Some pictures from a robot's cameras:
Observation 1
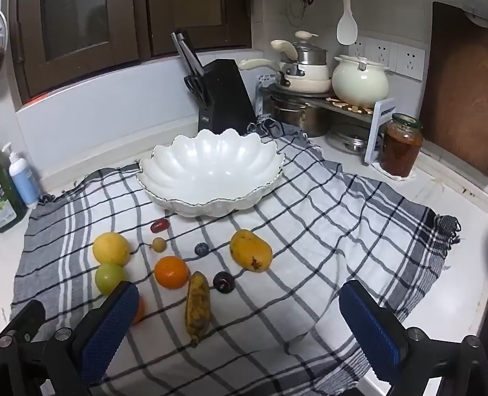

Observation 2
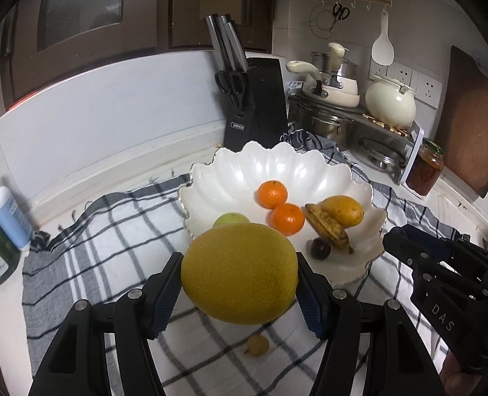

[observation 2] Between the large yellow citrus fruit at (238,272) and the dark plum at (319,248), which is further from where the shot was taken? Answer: The dark plum
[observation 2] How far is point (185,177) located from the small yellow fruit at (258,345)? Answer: 31.4 centimetres
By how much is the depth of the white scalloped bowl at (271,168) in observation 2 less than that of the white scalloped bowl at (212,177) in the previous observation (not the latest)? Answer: 16.4 centimetres
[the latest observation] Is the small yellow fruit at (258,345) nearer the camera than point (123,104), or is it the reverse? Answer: The small yellow fruit at (258,345)
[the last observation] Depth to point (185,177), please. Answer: 37.4 centimetres
